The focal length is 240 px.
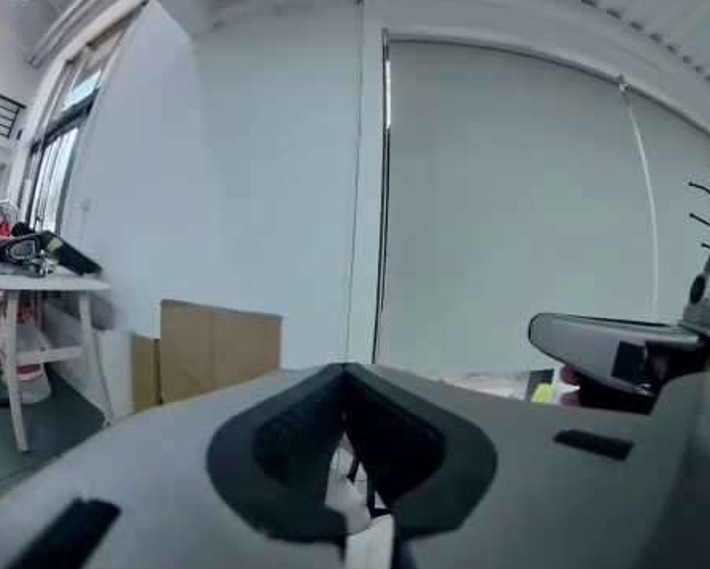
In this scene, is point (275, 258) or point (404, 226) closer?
point (275, 258)

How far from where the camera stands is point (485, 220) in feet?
3.358

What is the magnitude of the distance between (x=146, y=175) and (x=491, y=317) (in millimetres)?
1972

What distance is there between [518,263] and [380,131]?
34.44 inches

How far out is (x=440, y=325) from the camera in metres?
1.084

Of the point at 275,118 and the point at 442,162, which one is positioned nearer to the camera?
the point at 275,118

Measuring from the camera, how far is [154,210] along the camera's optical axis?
38.95 inches

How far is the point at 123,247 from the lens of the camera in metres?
1.028

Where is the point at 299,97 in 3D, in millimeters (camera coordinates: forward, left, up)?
(879, 251, 855)

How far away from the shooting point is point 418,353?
1104 mm

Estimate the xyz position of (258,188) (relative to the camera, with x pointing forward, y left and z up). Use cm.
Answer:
(92.6, 41.9, 40.9)

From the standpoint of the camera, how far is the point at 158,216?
3.244ft

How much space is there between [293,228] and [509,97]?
4.377 feet

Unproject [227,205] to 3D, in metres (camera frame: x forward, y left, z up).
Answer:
(0.944, 0.570, 0.342)

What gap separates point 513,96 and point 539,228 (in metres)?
0.738

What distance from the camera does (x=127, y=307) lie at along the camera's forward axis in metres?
1.039

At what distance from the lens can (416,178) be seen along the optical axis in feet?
3.396

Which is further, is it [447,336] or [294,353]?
[447,336]

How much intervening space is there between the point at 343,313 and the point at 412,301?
0.345 metres

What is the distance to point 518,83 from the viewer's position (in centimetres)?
91.3

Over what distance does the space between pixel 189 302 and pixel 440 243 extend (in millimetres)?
1190
